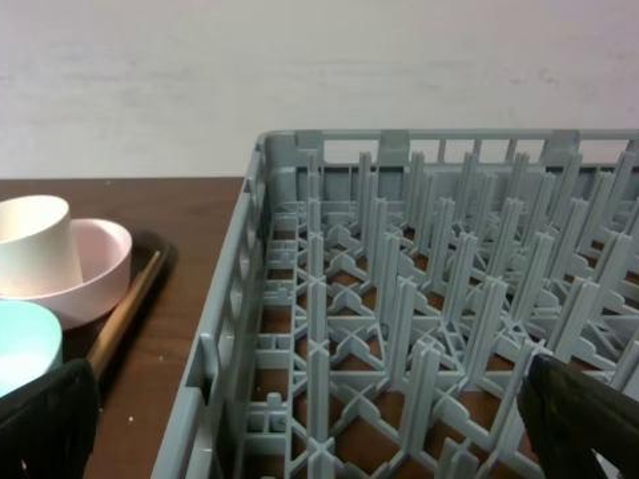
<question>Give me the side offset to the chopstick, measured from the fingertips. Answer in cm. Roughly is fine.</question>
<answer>14 cm left</answer>
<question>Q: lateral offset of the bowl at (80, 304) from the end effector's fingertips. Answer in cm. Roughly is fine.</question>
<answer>17 cm left</answer>
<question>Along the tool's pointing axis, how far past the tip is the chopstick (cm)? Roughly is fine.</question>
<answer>20 cm</answer>
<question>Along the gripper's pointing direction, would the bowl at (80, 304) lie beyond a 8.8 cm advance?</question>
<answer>yes</answer>
